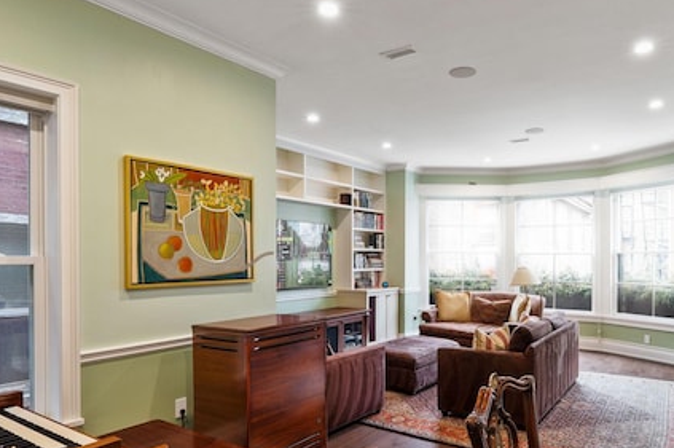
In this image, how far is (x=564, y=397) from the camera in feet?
13.9

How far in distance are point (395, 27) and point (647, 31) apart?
1613mm

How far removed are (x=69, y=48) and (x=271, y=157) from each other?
137 centimetres

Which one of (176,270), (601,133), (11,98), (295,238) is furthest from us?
(295,238)

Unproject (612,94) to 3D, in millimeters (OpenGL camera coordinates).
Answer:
(2466, 1150, -3991)

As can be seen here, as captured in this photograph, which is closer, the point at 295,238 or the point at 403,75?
the point at 403,75

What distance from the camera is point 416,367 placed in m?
4.63

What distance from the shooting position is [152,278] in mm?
2941

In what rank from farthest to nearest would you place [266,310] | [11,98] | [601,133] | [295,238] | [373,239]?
[373,239], [295,238], [601,133], [266,310], [11,98]

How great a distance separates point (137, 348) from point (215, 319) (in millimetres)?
554

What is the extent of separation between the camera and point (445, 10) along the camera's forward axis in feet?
9.30

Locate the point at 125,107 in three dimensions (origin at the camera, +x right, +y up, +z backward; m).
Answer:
(-1.17, 0.64, -2.92)

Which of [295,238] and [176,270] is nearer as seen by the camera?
[176,270]

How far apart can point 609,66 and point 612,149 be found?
2973 mm

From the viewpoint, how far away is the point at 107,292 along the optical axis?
2781mm

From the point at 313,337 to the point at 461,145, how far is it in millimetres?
3990

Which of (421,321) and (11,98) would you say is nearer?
(11,98)

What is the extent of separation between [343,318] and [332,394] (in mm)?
2304

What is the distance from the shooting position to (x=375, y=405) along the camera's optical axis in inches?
155

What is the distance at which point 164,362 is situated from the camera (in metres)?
2.98

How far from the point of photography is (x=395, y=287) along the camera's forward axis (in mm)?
7233

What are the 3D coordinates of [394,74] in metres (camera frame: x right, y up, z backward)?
(0.48, 1.19, -3.86)

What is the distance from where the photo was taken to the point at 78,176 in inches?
106
